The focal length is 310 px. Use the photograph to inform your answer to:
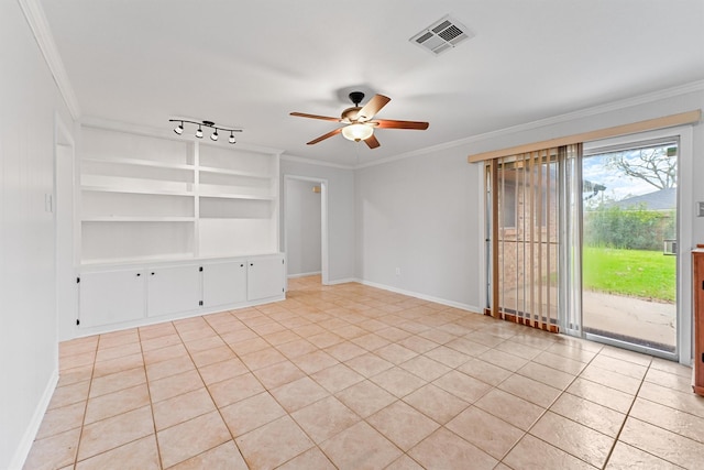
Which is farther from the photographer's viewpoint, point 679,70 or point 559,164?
point 559,164

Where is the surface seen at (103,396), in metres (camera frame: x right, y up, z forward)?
(-1.80, -1.18, 2.24)

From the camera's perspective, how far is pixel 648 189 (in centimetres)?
299

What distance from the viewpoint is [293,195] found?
7.24 meters

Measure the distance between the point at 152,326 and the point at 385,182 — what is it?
13.8 ft

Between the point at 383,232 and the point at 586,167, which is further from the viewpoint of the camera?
the point at 383,232

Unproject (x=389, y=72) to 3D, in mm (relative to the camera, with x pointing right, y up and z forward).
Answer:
(307, 1319, 2492)

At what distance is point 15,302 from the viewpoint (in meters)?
1.56

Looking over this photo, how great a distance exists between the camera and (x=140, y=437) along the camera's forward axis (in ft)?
5.95

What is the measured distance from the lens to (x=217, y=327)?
373cm

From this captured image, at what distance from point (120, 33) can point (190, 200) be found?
278cm

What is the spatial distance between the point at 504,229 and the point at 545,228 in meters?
0.51

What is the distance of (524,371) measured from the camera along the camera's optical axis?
2.61 metres

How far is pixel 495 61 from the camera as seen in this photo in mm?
2326

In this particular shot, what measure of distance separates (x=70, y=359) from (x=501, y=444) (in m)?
3.64

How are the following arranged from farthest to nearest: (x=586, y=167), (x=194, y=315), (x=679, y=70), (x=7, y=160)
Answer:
(x=194, y=315), (x=586, y=167), (x=679, y=70), (x=7, y=160)

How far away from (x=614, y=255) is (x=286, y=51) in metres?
3.69

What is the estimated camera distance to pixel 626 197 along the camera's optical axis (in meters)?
3.12

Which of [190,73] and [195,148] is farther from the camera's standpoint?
[195,148]

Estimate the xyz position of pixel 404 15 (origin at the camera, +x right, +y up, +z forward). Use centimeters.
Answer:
(31, 130, 183)

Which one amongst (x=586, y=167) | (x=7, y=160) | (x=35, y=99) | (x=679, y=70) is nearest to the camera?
(x=7, y=160)

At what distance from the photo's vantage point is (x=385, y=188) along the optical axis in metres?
5.73

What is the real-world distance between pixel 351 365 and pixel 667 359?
2.92 m
